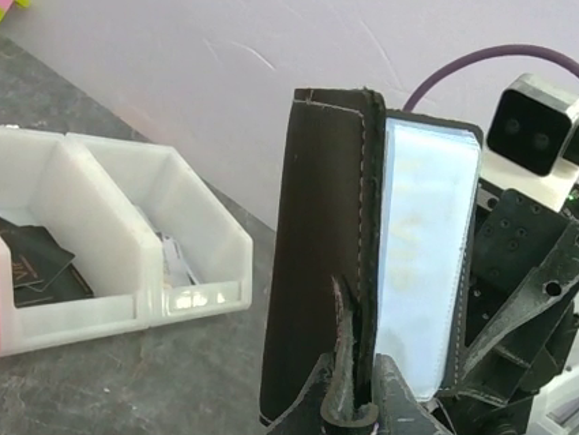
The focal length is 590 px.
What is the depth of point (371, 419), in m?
0.10
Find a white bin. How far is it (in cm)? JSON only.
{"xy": [149, 169], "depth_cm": 58.8}
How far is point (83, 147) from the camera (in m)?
0.50
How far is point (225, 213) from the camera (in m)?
0.57
